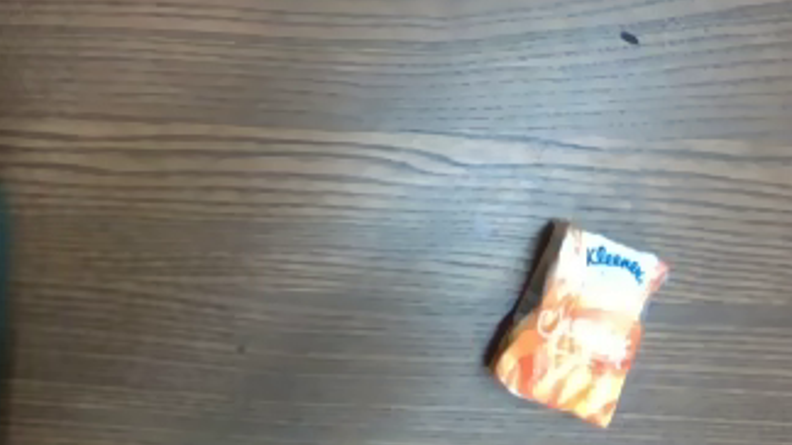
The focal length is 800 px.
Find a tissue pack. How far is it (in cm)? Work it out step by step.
Location: (580, 321)
Edges: (541, 405), (604, 238)
Apparent span = √((604 − 541)² + (405 − 238)²) = 178 px
True span ≈ 7.4 cm
Depth = focal length × true span ÷ apparent span = 800 × 7.4 ÷ 178 = 33.3 cm
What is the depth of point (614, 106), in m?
0.355
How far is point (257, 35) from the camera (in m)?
0.348
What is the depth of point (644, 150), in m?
0.355
